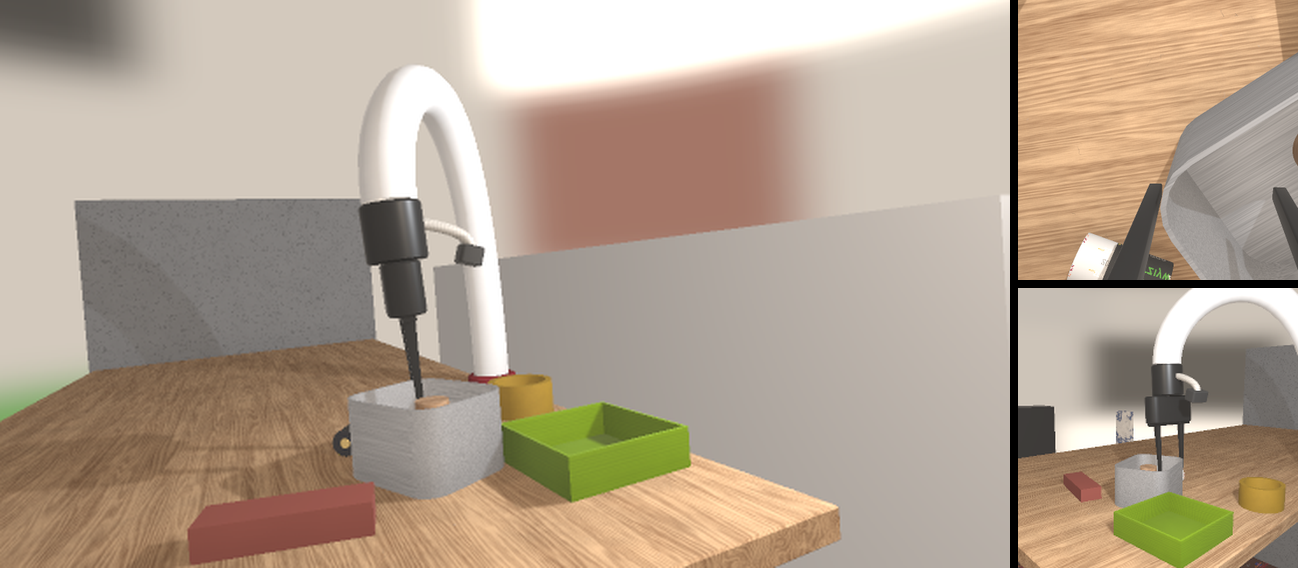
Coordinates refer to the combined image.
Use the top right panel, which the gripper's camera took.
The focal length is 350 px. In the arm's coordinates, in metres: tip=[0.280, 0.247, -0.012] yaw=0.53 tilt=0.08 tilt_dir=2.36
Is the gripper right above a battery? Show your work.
Battery: at (1103, 259)
Where the gripper would land: (1215, 157)
Gap right in the image ≈ -0.068 m
Gap up in the image ≈ -0.062 m
Image right, in the arm's axes = (cos(yaw), sin(yaw)) = (cos(0.53), sin(0.53)) = (0.863, 0.506)
Image up, in the arm's axes = (-sin(yaw), cos(yaw)) = (-0.506, 0.863)
Move = gap right × image right + gap up × image up = -0.068 × (0.863, 0.506) + (-0.062) × (-0.506, 0.863) = (-0.027, -0.088) m
Target = tip + move = (0.280, 0.247) + (-0.027, -0.088) = (0.253, 0.159) m
Length of the move = √((-0.027)² + (-0.088)²) = 0.092 m
Lined up (within 0.02 m)? 0.092 ≥ 0.02, so no
